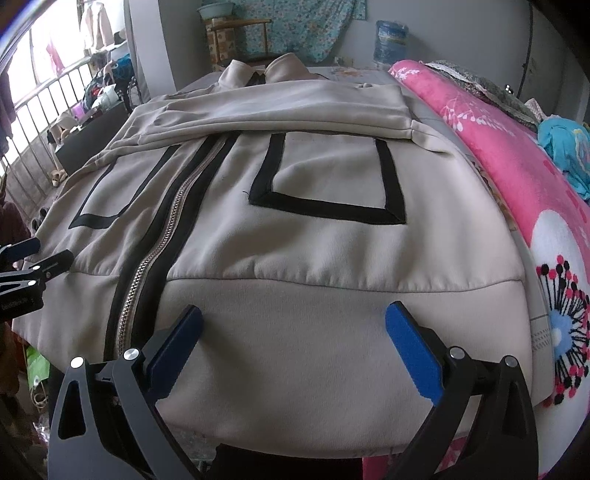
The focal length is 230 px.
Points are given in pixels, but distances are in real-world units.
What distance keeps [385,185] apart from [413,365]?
140mm

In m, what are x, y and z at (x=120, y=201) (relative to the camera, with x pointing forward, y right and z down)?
(0.177, -0.172, -0.043)

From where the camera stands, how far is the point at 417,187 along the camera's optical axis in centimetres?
16.9

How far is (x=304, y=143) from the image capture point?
210 millimetres

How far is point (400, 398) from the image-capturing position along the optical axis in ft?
0.287

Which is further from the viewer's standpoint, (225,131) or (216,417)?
(225,131)

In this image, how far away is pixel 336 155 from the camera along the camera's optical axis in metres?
0.195

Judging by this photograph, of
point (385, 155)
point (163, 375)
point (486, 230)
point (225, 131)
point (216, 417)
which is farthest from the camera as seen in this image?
point (225, 131)

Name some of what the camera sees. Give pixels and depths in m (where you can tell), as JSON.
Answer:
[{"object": "zipper", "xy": [151, 254], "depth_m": 0.133}, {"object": "blue cloth", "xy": [564, 148]}, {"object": "large beige zip jacket", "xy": [317, 236], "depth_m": 0.138}, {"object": "pink floral blanket", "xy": [516, 159]}]

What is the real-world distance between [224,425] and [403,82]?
0.763 meters

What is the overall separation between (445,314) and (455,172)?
13.9cm

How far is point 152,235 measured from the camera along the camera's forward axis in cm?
14.8

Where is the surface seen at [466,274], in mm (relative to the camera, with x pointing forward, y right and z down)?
(111, 110, 19)

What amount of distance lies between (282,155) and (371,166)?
0.269 ft

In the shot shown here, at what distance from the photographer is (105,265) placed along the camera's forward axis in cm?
12.9

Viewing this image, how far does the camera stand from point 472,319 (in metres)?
0.095

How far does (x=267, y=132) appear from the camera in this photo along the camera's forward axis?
22.9 cm

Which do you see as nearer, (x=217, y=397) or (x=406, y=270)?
(x=217, y=397)
